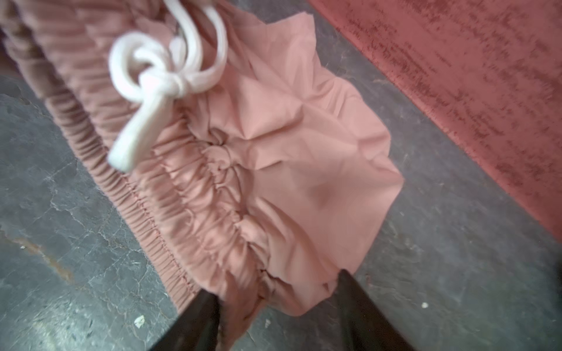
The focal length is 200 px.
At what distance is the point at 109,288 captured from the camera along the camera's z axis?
159 mm

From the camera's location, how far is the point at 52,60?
66mm

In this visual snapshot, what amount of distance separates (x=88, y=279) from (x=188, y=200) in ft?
0.468

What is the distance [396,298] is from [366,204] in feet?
0.329

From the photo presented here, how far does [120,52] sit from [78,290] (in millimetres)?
182

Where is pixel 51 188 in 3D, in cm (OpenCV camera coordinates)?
(-20.2, 1.5, 17.6)

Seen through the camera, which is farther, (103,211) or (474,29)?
(474,29)

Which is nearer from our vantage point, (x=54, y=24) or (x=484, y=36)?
(x=54, y=24)

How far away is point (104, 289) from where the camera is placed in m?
0.158

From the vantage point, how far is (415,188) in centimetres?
29.2

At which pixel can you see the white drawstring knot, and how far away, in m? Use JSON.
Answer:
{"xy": [158, 79], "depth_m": 0.074}

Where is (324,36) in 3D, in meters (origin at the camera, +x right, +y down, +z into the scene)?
(0.093, -0.250, 0.392)

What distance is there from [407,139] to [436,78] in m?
0.145

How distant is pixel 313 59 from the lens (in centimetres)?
29.1

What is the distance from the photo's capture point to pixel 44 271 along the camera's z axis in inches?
6.04

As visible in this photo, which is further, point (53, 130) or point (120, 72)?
point (53, 130)

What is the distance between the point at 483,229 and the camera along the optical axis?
0.294 metres

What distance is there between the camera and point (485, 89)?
32.9 cm
